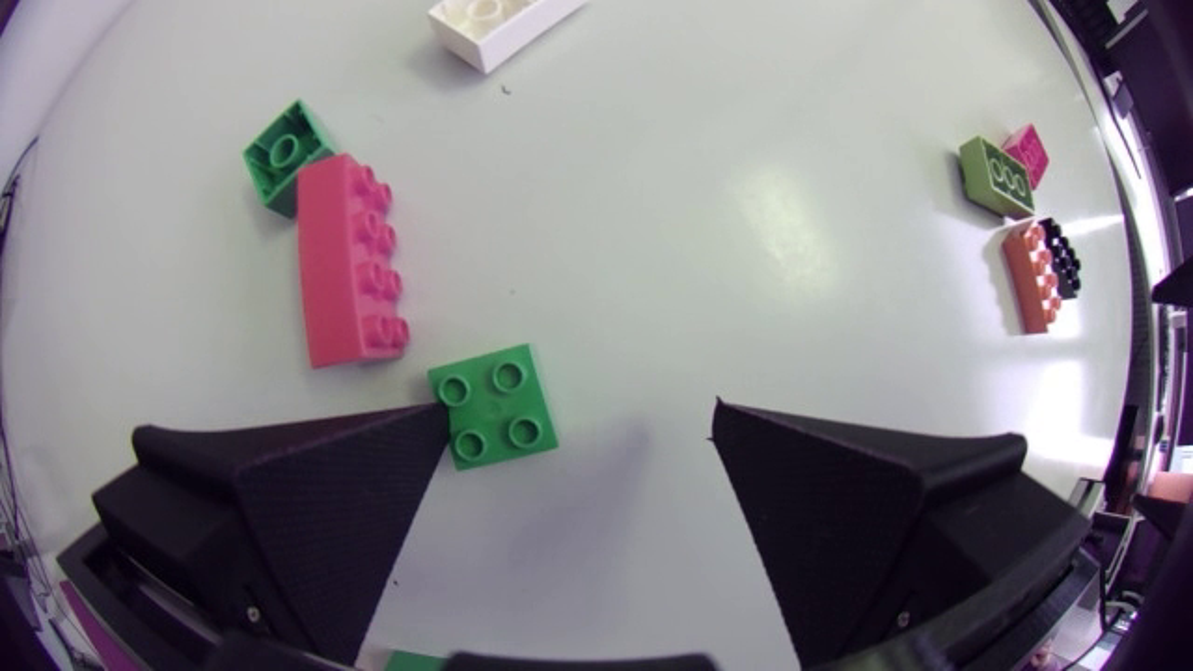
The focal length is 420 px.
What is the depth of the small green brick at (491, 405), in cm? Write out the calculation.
True span ≈ 3.0 cm
Edges: (478, 357), (507, 459)
Span in the image = √((507 − 478)² + (459 − 357)²) = 106 px
Depth = focal length × true span / span in the image = 420 × 3.0 / 106 = 11.9 cm
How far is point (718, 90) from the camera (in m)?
0.15
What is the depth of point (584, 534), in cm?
13.0
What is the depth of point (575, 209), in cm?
14.1
